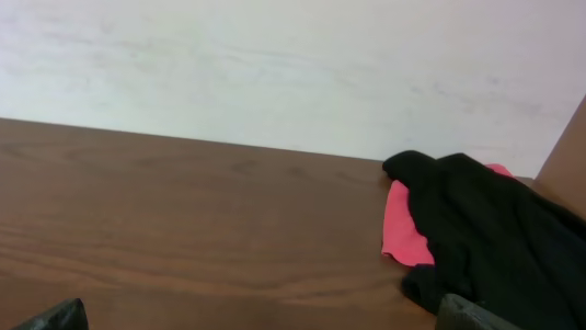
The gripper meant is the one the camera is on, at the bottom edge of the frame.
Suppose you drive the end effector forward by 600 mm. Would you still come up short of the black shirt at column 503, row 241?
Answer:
no
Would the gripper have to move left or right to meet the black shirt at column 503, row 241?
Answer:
right
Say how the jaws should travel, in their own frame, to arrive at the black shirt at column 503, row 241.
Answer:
292 mm right, 155 mm down, 293 mm forward
